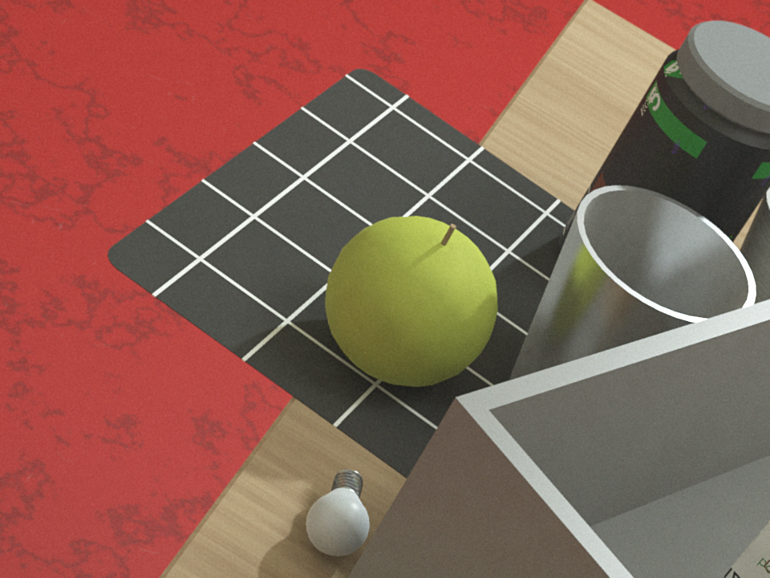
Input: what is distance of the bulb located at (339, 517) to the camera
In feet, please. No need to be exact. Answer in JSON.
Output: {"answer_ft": 3}
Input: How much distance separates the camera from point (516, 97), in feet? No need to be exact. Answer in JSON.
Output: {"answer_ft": 4}
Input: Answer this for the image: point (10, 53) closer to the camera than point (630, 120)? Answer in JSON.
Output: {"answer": false}
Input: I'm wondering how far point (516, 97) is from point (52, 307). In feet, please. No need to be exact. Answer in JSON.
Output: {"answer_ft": 3}
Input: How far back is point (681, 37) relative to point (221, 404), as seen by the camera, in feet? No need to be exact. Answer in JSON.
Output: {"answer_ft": 3}
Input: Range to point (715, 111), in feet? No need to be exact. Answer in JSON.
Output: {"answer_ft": 3}
